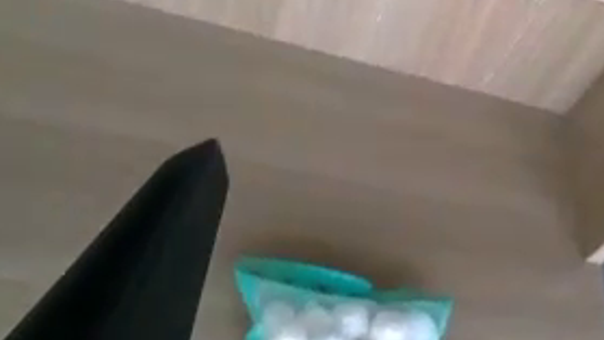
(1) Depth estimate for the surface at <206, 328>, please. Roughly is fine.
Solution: 44 cm
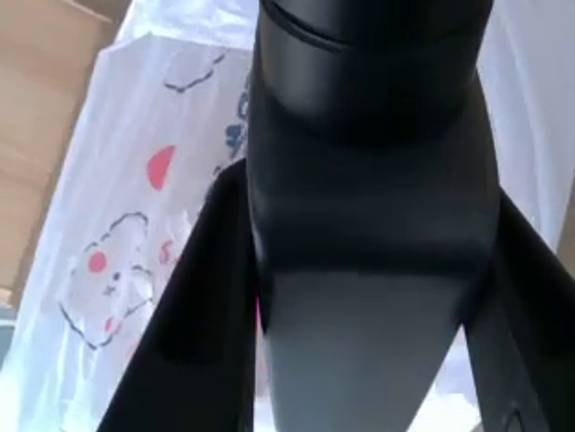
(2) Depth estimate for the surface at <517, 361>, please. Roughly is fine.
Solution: 8 cm
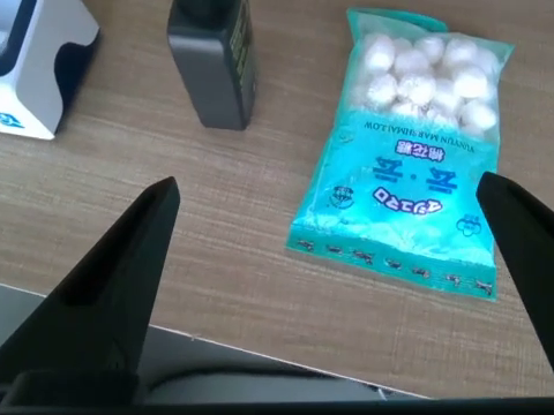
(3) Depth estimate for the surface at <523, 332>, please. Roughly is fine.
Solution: 25 cm
